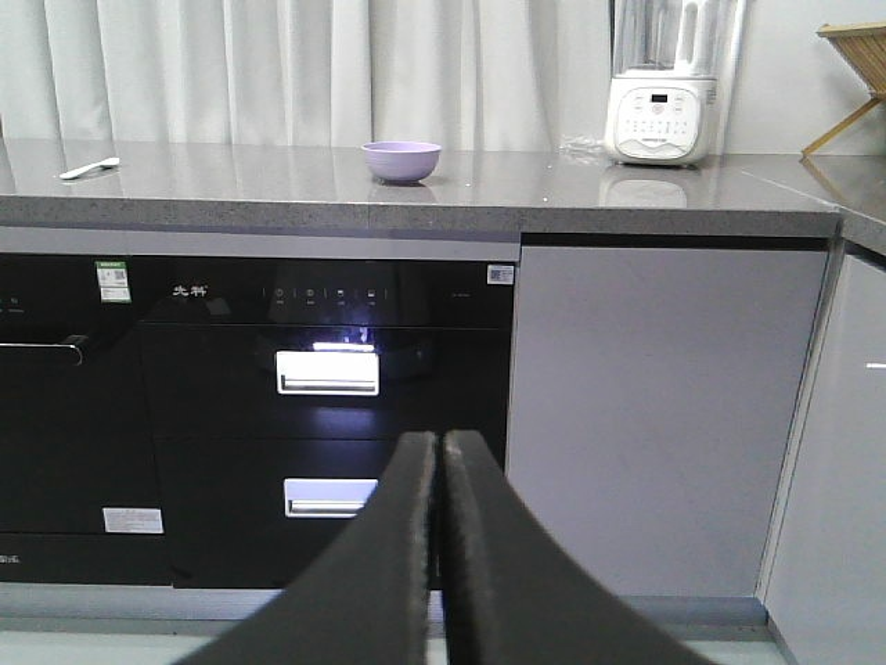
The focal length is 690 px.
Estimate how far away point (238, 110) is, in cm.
155.3
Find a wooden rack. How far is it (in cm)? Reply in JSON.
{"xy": [860, 42], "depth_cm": 133.8}
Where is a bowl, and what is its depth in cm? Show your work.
Position in the image: (395, 160)
Edge pixels: (366, 162), (436, 162)
Size in the image = 436 - 366 = 70 px
True size ≈ 11.4 cm
Distance from the camera = focal length × true size / size in the image = 690 × 11.4 / 70 = 112.4 cm
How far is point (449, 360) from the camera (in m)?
1.095
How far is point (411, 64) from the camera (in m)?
1.542
